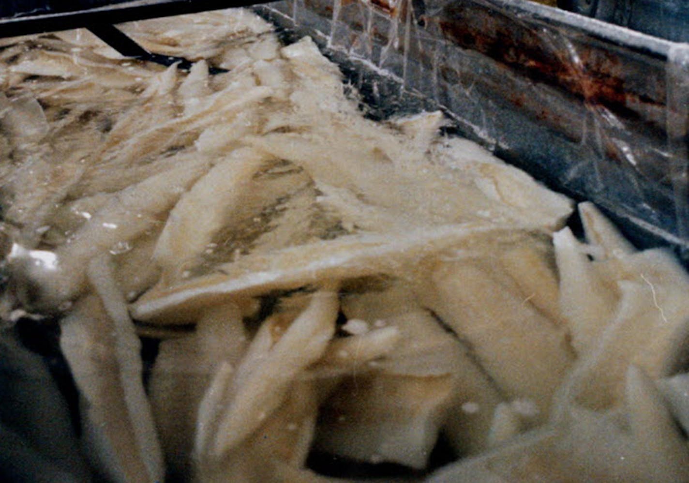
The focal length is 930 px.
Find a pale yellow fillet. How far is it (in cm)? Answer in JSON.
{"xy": [313, 266], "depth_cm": 99.9}
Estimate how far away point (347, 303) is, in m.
0.982
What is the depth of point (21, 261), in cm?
105.5
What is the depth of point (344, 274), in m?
0.999
